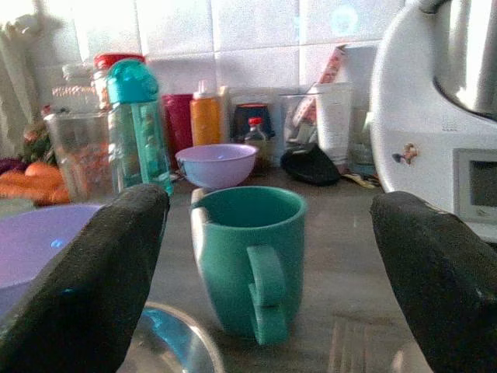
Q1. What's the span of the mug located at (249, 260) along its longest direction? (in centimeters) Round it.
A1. About 11 cm

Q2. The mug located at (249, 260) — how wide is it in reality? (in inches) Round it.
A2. About 3 in

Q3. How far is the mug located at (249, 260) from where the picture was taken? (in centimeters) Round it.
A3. About 19 cm

